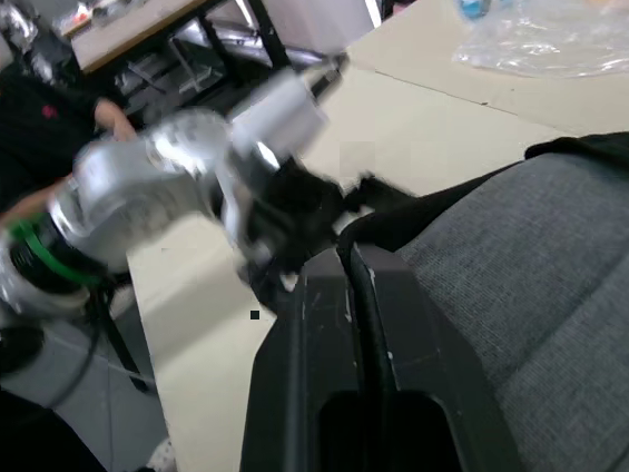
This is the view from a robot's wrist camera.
**Question:** Depth check: which is nearer the camera, pixel x=419, y=287 or pixel x=160, y=210? Tell me briefly.
**Answer:** Looking at pixel x=419, y=287 and pixel x=160, y=210, the camera sits closer to pixel x=419, y=287.

**Question:** Need depth of pixel x=511, y=114 from the camera. Tell me briefly.
**Answer:** Pixel x=511, y=114 appears at a camera distance of 40.2 cm.

**Question:** How far apart, point to point, are pixel x=160, y=210 and pixel x=543, y=395? Tell me briefly.
**Answer:** distance from pixel x=160, y=210 to pixel x=543, y=395 is roughly 24.3 cm

